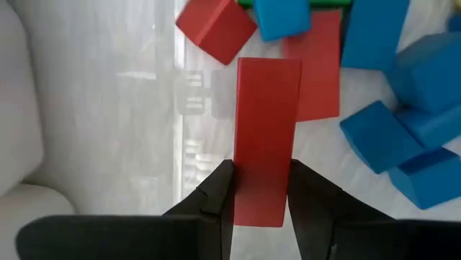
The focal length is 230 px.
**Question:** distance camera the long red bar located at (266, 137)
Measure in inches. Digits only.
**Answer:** 3.7

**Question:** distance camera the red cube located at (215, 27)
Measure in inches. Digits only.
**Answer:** 5.0

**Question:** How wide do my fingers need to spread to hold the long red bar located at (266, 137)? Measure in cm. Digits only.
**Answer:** 2.3

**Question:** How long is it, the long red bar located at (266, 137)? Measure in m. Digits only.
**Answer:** 0.072

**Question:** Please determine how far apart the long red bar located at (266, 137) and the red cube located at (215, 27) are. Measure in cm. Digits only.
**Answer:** 7.2

